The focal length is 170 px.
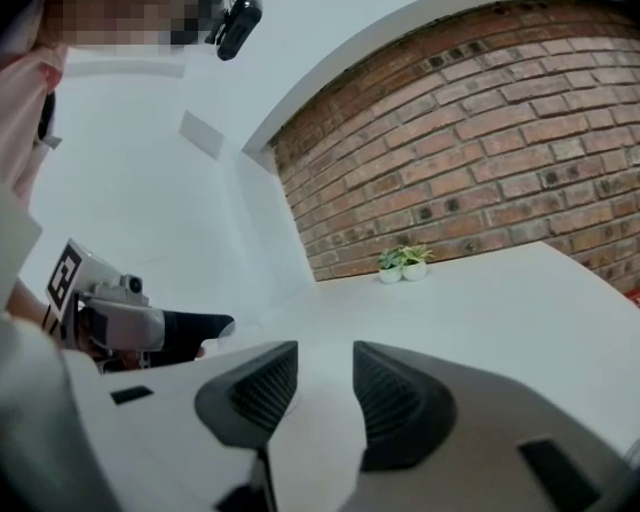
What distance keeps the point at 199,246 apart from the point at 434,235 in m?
0.81

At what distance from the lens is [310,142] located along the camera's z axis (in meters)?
0.60

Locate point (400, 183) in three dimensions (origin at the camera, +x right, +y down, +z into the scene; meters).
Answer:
(0.233, -0.212, 0.454)

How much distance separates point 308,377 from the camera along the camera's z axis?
0.693ft

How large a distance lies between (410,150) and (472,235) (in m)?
0.29

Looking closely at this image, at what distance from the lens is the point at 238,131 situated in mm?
618

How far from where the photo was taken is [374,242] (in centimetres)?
55.1

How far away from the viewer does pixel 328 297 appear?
0.52 meters

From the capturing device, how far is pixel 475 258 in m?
0.35

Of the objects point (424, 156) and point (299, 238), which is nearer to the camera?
point (424, 156)

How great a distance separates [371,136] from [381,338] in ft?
1.81

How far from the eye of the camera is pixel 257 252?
0.64m

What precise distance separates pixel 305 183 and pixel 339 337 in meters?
0.59

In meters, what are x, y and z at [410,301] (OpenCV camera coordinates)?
(0.178, 0.090, 0.309)

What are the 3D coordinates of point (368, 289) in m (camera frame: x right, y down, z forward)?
(0.132, 0.091, 0.457)

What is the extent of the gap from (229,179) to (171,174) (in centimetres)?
25.5

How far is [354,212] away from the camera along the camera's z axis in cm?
57.2

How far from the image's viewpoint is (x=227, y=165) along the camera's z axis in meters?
0.65

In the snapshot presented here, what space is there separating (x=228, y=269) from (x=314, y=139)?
2.040 ft

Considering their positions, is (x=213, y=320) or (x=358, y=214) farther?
(x=358, y=214)

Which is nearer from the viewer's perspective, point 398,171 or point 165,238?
point 398,171

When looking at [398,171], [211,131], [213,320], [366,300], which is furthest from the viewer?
[211,131]

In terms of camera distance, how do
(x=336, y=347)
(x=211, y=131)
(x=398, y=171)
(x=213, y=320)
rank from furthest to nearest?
(x=211, y=131) → (x=398, y=171) → (x=336, y=347) → (x=213, y=320)
